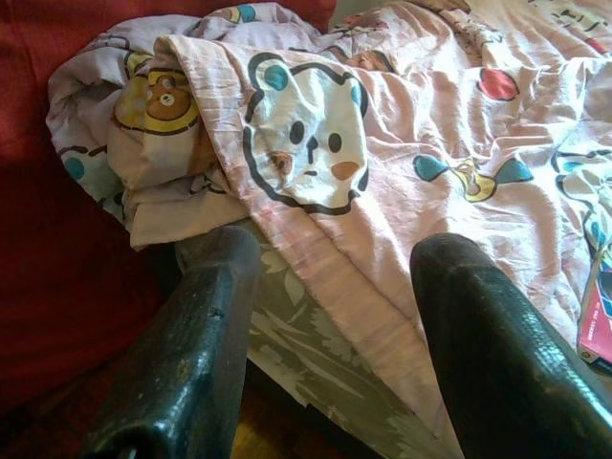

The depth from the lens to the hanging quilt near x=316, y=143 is 43.7 centimeters.
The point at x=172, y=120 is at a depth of 38.9 centimeters.
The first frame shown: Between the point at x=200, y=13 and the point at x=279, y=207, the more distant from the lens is the point at x=200, y=13.
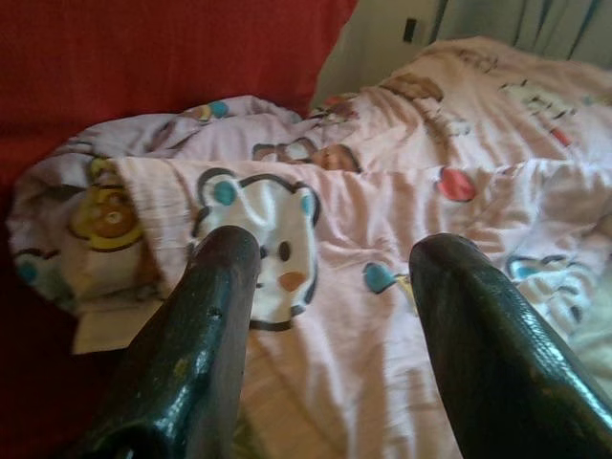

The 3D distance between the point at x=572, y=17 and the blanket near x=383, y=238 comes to 122.7 centimeters.
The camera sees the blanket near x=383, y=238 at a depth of 51.2 centimeters.
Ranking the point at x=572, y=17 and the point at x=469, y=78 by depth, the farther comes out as the point at x=572, y=17.
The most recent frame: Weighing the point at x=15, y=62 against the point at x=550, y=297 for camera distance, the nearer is the point at x=15, y=62.
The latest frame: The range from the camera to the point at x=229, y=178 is 44.3 centimeters.
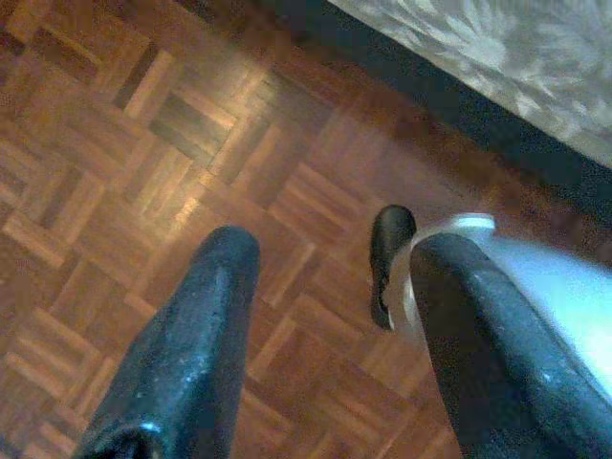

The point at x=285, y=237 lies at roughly 68.3 centimeters from the camera.
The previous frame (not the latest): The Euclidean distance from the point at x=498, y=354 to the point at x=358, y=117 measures 76.9 centimeters.
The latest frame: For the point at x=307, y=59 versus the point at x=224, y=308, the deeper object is the point at x=307, y=59.
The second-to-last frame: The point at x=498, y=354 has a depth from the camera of 6.2 centimeters.
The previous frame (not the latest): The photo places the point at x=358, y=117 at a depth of 78.5 centimeters.
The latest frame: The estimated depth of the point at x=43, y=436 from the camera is 75.7 centimeters.
